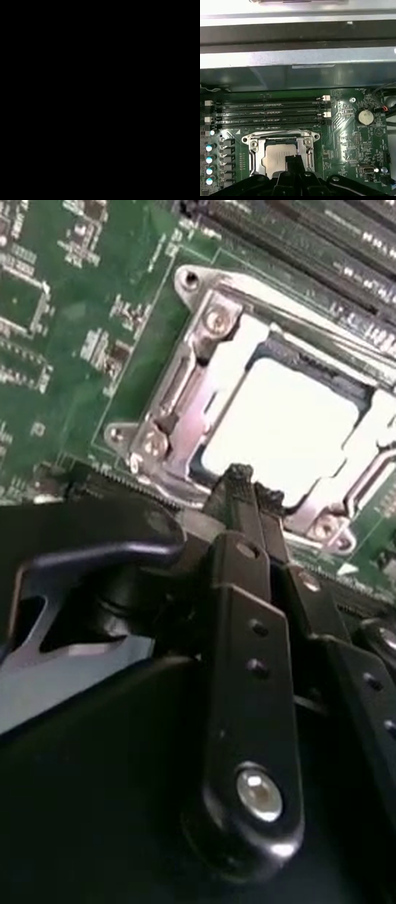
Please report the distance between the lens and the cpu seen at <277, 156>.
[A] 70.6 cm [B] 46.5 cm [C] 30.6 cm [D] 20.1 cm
[D] 20.1 cm
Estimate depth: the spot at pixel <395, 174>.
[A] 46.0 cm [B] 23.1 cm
[B] 23.1 cm
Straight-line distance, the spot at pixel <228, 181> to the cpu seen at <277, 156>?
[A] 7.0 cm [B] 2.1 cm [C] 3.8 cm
[A] 7.0 cm
